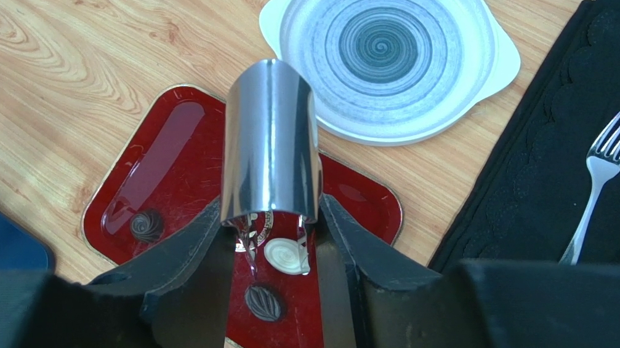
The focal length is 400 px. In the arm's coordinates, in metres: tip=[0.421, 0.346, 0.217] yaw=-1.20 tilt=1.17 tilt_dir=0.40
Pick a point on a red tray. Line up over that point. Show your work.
Red tray: pixel (165, 174)
Where the gripper would land: (272, 204)
Error right in the picture ≈ -0.115 m
Error up in the picture ≈ 0.063 m
Picture right, in the arm's axes = (cos(yaw), sin(yaw)) = (cos(-1.20), sin(-1.20)) = (0.362, -0.932)
Picture up, in the arm's axes = (-sin(yaw), cos(yaw)) = (0.932, 0.362)
Move = error right · picture right + error up · picture up = -0.115 · (0.362, -0.932) + 0.063 · (0.932, 0.362) = (0.017, 0.130) m
Goal = tip + move = (0.421, 0.346) + (0.017, 0.130) = (0.438, 0.476) m
Length of the move = √(0.017² + 0.130²) = 0.131 m
Lined up already (within 0.02 m)? 0.131 ≥ 0.02, so no
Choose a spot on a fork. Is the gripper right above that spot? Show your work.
Fork: pixel (611, 149)
Where the gripper would land: (272, 204)
Error right in the picture ≈ 0.257 m
Error up in the picture ≈ 0.071 m
Picture right, in the arm's axes = (cos(yaw), sin(yaw)) = (cos(-1.20), sin(-1.20)) = (0.362, -0.932)
Picture up, in the arm's axes = (-sin(yaw), cos(yaw)) = (0.932, 0.362)
Move = error right · picture right + error up · picture up = 0.257 · (0.362, -0.932) + 0.071 · (0.932, 0.362) = (0.159, -0.214) m
Goal = tip + move = (0.421, 0.346) + (0.159, -0.214) = (0.580, 0.132) m
Length of the move = √(0.159² + (-0.214)²) = 0.267 m
Lined up (within 0.02 m)? 0.267 ≥ 0.02, so no
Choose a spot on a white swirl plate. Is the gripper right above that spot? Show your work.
White swirl plate: pixel (384, 29)
Where the gripper would land: (272, 204)
Error right in the picture ≈ 0.087 m
Error up in the picture ≈ 0.190 m
Picture right, in the arm's axes = (cos(yaw), sin(yaw)) = (cos(-1.20), sin(-1.20)) = (0.362, -0.932)
Picture up, in the arm's axes = (-sin(yaw), cos(yaw)) = (0.932, 0.362)
Move = error right · picture right + error up · picture up = 0.087 · (0.362, -0.932) + 0.190 · (0.932, 0.362) = (0.209, -0.012) m
Goal = tip + move = (0.421, 0.346) + (0.209, -0.012) = (0.630, 0.334) m
Length of the move = √(0.209² + (-0.012)²) = 0.209 m
Lined up (within 0.02 m)? 0.209 ≥ 0.02, so no
